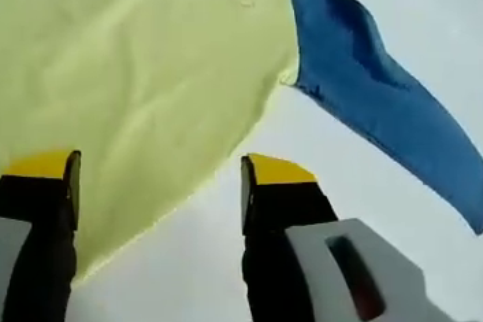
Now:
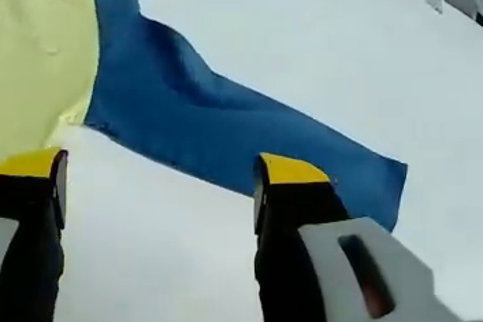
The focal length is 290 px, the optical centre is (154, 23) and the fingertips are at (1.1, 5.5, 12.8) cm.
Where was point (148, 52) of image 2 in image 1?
[335, 23]
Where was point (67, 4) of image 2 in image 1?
out of view
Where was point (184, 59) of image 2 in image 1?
[371, 34]
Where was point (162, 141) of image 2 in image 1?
[359, 113]
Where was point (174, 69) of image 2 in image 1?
[362, 42]
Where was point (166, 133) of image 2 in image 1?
[361, 106]
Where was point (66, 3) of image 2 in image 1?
out of view
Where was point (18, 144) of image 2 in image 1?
[231, 100]
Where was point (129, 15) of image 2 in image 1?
out of view
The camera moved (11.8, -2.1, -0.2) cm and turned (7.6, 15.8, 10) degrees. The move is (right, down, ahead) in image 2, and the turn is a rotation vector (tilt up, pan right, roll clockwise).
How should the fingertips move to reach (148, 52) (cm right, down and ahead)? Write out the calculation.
Same point in image 1: (335, 23)
Lens distortion: too large to triangulate
Depth ≈ 29.8 cm
Right of the camera = (x − centre x) × depth / focal length = (148 − 154) × 29.8 / 290 = -0.6 cm
Down from the camera = (y − centre y) × depth / focal length = (52 − 23) × 29.8 / 290 = 3.0 cm
Offset = (right, down, depth) − fingertips = (-0.6, 3.0, 29.8) − (1.1, 5.5, 12.8) = (-1.7, -2.5, 17.0) cm
Between the fingers? no
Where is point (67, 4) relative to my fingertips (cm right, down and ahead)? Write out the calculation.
Same point in image 1: out of view, so can't triangulate
Depth ≈ 35.2 cm
Right of the camera ≈ -11.0 cm
Down from the camera ≈ -2.4 cm
Offset = (right, down, depth) − fingertips = (-11.0, -2.4, 35.2) − (1.1, 5.5, 12.8) = (-12.1, -7.9, 22.4) cm
Between the fingers? no
